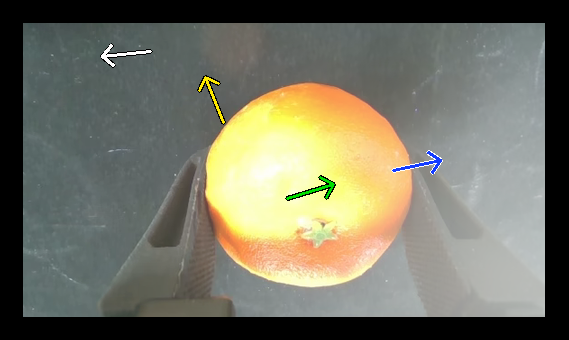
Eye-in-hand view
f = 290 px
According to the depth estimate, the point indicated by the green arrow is 8 cm from the camera.
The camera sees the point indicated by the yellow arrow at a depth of 11 cm.
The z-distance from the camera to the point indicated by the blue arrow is 14 cm.
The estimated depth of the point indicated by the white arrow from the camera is 10 cm.
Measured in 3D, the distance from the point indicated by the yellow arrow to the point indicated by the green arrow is 7 cm.
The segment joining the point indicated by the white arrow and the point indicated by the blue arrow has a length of 15 cm.
